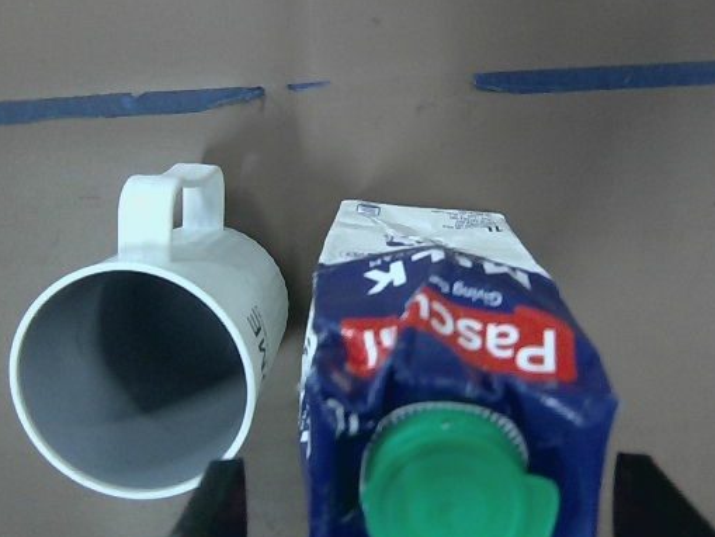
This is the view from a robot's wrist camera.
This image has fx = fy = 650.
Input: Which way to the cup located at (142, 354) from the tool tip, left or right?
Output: left
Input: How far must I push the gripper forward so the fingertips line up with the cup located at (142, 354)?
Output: roughly 13.2 centimeters
